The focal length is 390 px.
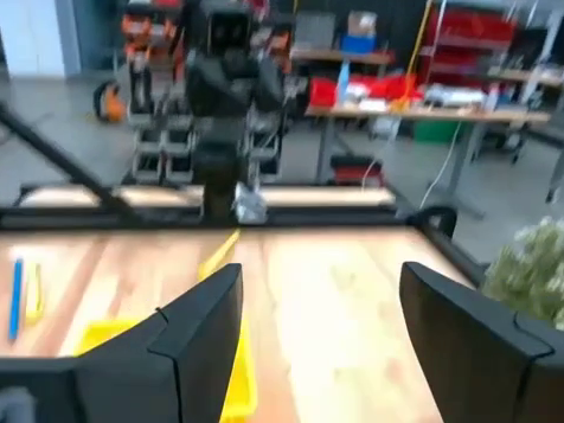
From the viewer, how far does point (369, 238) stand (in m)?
0.67

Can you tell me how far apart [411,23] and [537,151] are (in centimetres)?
207.5

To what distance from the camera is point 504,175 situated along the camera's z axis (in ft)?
12.40

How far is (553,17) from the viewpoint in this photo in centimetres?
443.2

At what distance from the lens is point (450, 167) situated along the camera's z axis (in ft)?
11.03

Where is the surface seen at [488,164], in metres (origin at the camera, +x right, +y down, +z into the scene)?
(2.216, -0.507, 4.065)

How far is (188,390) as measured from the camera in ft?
0.21

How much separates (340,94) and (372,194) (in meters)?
1.60

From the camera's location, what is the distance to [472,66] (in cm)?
415.1

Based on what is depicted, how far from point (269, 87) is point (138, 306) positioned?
0.30 meters

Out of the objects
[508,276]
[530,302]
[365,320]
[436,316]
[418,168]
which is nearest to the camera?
[436,316]

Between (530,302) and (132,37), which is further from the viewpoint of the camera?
(132,37)

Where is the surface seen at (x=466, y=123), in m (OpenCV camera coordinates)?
(1.453, -0.691, 2.995)

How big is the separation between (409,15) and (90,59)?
386.2 cm

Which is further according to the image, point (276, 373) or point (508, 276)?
point (276, 373)

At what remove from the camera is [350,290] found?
1.740ft

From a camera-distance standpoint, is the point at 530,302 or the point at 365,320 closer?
the point at 530,302

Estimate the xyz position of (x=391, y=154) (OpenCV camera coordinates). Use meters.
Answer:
(1.171, -0.607, 4.078)

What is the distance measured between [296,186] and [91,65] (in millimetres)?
4871

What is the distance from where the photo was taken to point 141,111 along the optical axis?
2099mm

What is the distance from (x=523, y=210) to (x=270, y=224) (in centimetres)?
303.7

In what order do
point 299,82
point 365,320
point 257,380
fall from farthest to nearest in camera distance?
point 365,320, point 299,82, point 257,380

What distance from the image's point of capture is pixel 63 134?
3.34m
